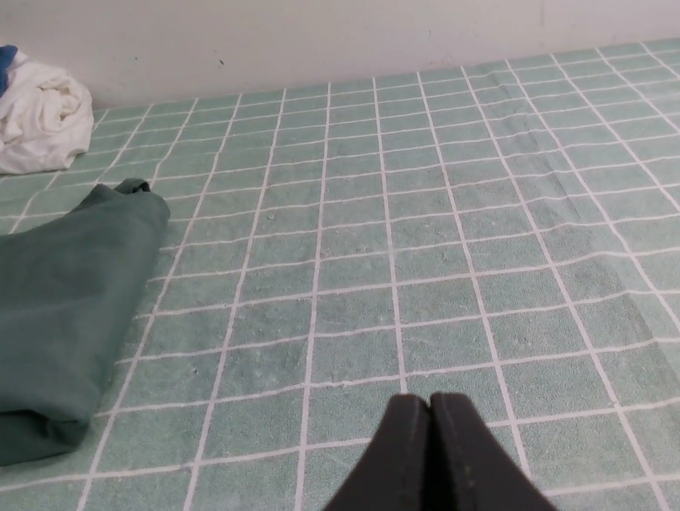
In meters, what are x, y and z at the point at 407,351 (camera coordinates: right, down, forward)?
(0.036, 0.051, 0.361)

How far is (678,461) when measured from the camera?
0.891 feet

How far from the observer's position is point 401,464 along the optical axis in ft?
0.291

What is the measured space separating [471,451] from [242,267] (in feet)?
1.240

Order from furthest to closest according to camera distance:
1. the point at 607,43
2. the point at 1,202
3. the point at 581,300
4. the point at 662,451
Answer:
the point at 607,43
the point at 1,202
the point at 581,300
the point at 662,451

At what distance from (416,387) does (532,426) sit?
0.200 feet

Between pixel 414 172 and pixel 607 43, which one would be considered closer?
pixel 414 172

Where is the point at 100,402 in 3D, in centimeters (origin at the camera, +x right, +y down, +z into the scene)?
(-11.6, 7.2, 34.7)

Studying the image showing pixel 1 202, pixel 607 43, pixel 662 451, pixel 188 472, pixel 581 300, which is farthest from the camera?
pixel 607 43

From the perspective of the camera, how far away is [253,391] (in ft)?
1.162

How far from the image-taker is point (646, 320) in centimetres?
34.9

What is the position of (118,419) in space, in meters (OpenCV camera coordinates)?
(-0.109, 0.081, 0.351)

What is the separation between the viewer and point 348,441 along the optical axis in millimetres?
315

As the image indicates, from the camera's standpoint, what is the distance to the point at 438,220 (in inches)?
18.65

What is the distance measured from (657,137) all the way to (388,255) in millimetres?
259

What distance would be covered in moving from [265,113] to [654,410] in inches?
20.38

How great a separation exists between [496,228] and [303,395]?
18.5 centimetres

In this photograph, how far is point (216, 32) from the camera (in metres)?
0.746

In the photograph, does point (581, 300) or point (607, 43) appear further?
point (607, 43)

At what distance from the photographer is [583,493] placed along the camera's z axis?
0.268 m

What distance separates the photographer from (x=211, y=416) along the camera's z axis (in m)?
0.344

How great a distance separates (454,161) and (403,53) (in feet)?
0.807

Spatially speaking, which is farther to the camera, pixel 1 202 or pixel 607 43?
pixel 607 43
